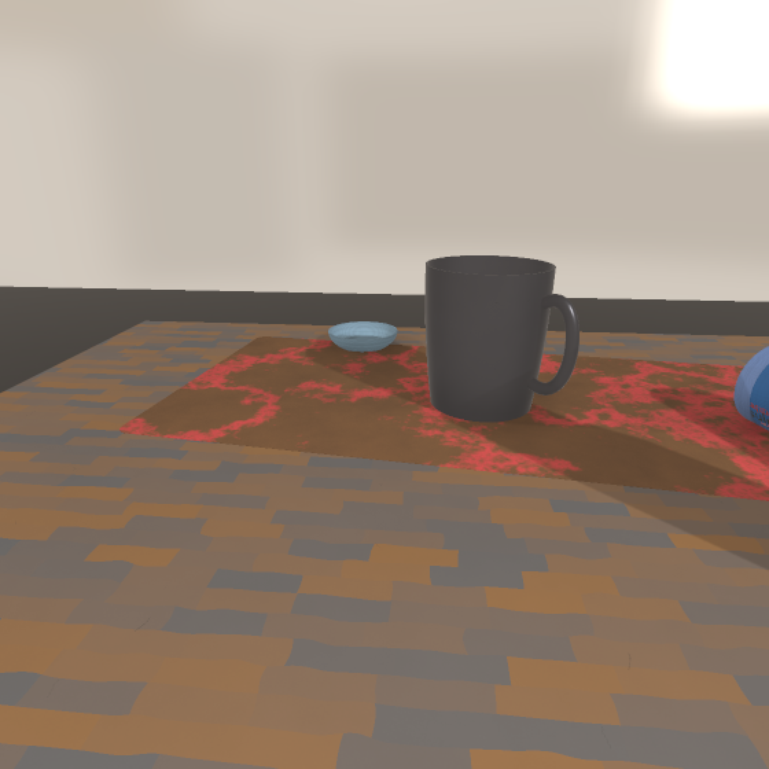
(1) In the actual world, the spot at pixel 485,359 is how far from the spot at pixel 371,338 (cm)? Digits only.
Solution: 25.1
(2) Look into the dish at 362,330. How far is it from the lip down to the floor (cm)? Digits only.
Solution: 1.4
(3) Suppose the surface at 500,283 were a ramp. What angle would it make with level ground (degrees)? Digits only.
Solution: 90
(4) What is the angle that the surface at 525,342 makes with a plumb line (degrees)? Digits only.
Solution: 3
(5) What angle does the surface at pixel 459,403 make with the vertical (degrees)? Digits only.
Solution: 7
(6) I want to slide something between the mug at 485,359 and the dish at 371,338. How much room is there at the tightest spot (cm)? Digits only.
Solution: 11.2
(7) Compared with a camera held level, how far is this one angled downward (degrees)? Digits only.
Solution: 21
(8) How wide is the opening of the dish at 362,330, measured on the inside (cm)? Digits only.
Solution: 7.4
